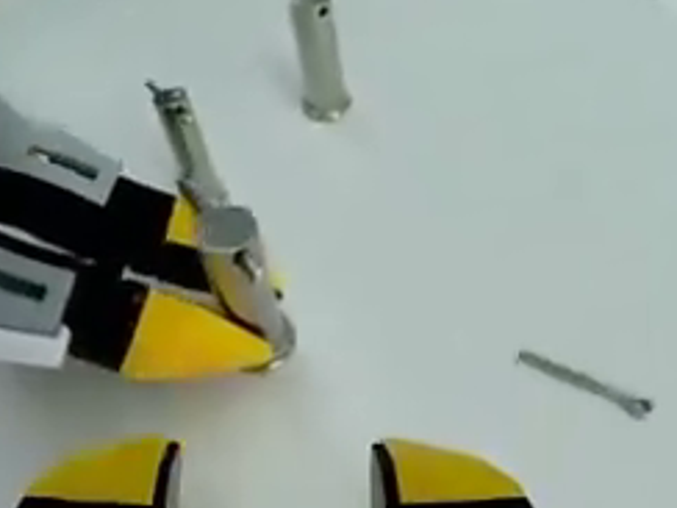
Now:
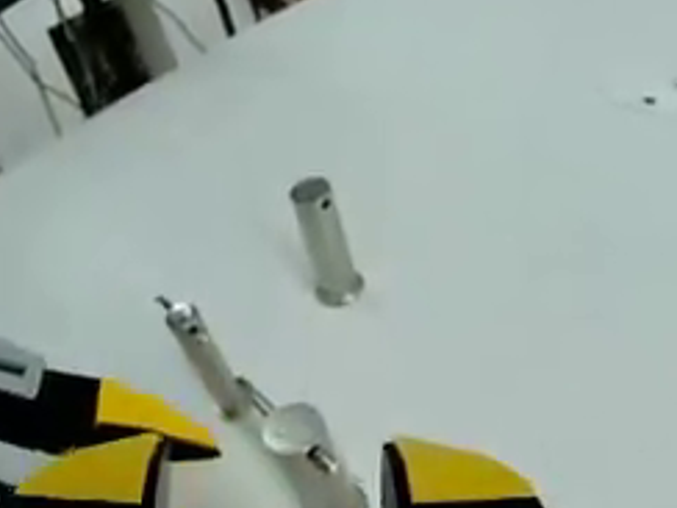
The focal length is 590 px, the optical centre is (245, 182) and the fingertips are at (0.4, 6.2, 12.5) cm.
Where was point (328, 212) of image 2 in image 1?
[325, 21]
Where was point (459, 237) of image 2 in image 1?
[451, 77]
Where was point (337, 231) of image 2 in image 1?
[331, 43]
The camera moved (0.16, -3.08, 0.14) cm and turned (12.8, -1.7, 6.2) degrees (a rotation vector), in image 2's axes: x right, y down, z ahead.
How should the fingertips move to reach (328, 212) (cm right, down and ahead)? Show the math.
In image 1: (325, 21)
Lens distortion: too large to triangulate
Estimated depth ≈ 25.9 cm
Right of the camera = (x - centre x) · depth / focal length = (328 - 245) · 25.9 / 590 = 3.6 cm
Down from the camera = (y - centre y) · depth / focal length = (212 - 182) · 25.9 / 590 = 1.3 cm
From the fingertips = (right, down, depth) - fingertips = (3.6, 1.3, 25.9) - (0.4, 6.2, 12.5) = (3.2, -4.9, 13.4) cm
Is that point where the fingertips would close? no
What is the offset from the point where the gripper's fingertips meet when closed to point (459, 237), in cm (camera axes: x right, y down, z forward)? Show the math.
In image 1: (451, 77)
Lens distortion: too large to triangulate
Estimated depth ≈ 29.8 cm
Right of the camera ≈ 11.3 cm
Down from the camera ≈ 2.9 cm
From the fingertips = (right, down, depth) - fingertips = (11.3, 2.9, 29.8) - (0.4, 6.2, 12.5) = (10.9, -3.3, 17.3) cm
Is that point where the fingertips would close? no
